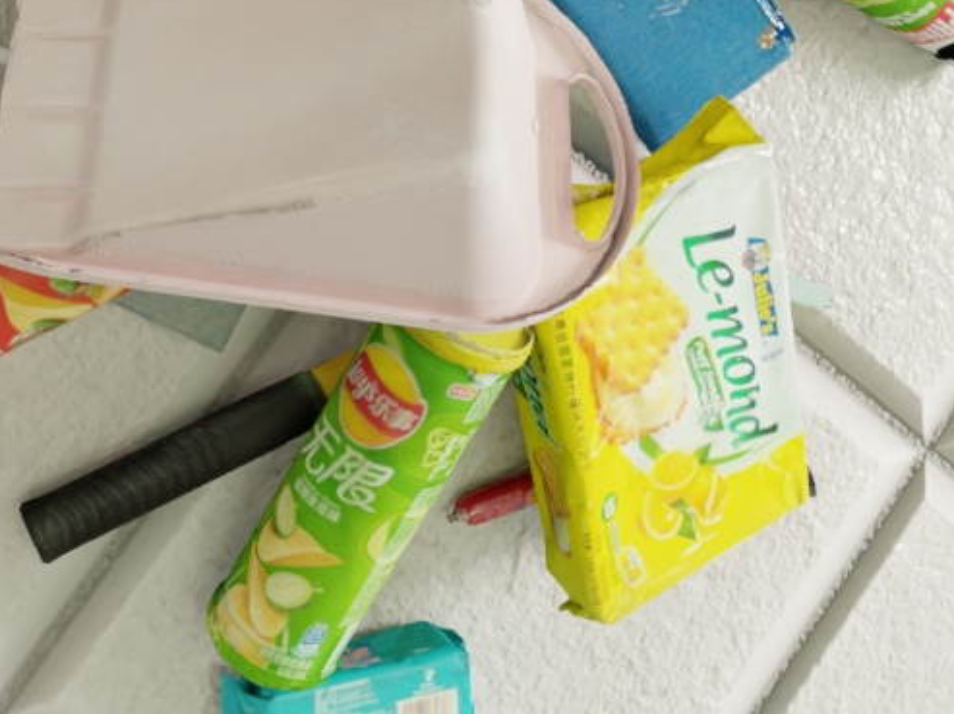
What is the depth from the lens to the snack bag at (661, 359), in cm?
90.5
